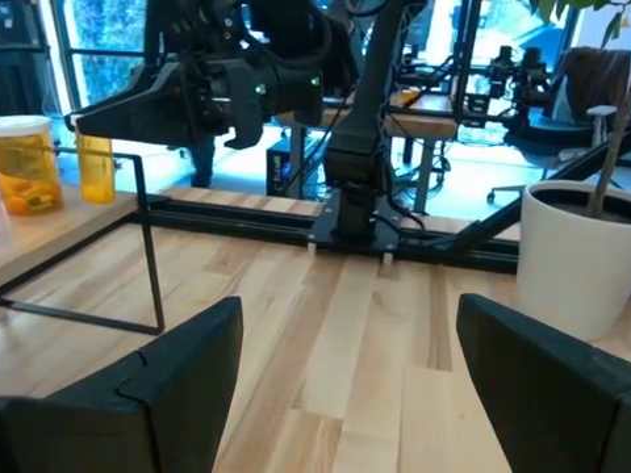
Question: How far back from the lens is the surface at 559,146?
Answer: Approx. 288.9 cm

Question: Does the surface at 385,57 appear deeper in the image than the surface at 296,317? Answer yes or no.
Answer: Yes

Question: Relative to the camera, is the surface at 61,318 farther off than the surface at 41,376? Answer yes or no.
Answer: Yes

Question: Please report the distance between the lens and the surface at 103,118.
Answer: Approx. 28.8 cm

